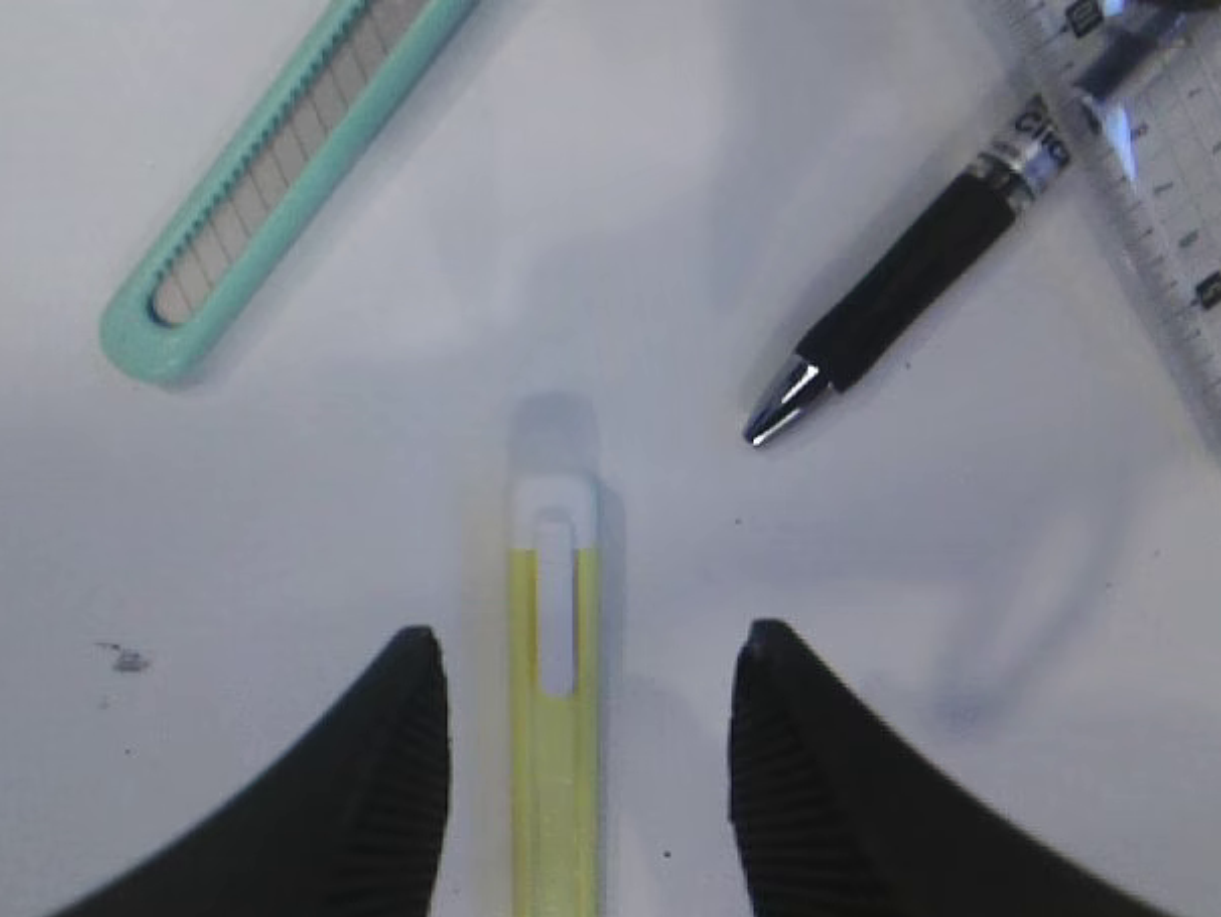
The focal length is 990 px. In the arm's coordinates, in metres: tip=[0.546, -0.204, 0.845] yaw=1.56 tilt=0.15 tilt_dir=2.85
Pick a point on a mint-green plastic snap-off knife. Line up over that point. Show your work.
Mint-green plastic snap-off knife: at (279, 172)
Going straight down, the gripper lands at: (569, 534)
Offset right in the image ≈ -0.044 m
Offset up in the image ≈ 0.056 m
Image right, in the arm's axes = (cos(yaw), sin(yaw)) = (cos(1.56), sin(1.56)) = (0.011, 1.000)
Image up, in the arm's axes = (-sin(yaw), cos(yaw)) = (-1.000, 0.011)
Move = offset right × image right + offset up × image up = -0.044 × (0.011, 1.000) + 0.056 × (-1.000, 0.011) = (-0.056, -0.043) m
Target = tip + move = (0.546, -0.204) + (-0.056, -0.043) = (0.490, -0.247) m
Length of the move = √((-0.056)² + (-0.043)²) = 0.071 m
Lined up already (within 0.02 m)? 0.071 ≥ 0.02, so no
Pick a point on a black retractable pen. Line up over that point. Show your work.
Black retractable pen: at (905, 293)
Going straight down, the gripper lands at: (569, 534)
Offset right in the image ≈ 0.055 m
Offset up in the image ≈ 0.038 m
Image right, in the arm's axes = (cos(yaw), sin(yaw)) = (cos(1.56), sin(1.56)) = (0.011, 1.000)
Image up, in the arm's axes = (-sin(yaw), cos(yaw)) = (-1.000, 0.011)
Move = offset right × image right + offset up × image up = 0.055 × (0.011, 1.000) + 0.038 × (-1.000, 0.011) = (-0.037, 0.055) m
Target = tip + move = (0.546, -0.204) + (-0.037, 0.055) = (0.509, -0.149) m
Length of the move = √((-0.037)² + 0.055²) = 0.066 m
Lined up already (within 0.02 m)? 0.066 ≥ 0.02, so no
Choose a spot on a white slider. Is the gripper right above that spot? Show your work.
White slider: at (557, 625)
Going straight down, the gripper lands at: (569, 534)
Offset right in the image ≈ -0.002 m
Offset up in the image ≈ -0.015 m
Image right, in the arm's axes = (cos(yaw), sin(yaw)) = (cos(1.56), sin(1.56)) = (0.011, 1.000)
Image up, in the arm's axes = (-sin(yaw), cos(yaw)) = (-1.000, 0.011)
Move = offset right × image right + offset up × image up = -0.002 × (0.011, 1.000) + (-0.015) × (-1.000, 0.011) = (0.015, -0.002) m
Target = tip + move = (0.546, -0.204) + (0.015, -0.002) = (0.561, -0.206) m
Length of the move = √(0.015² + (-0.002)²) = 0.015 m
Lined up (within 0.02 m)? 0.015 < 0.02, so yes
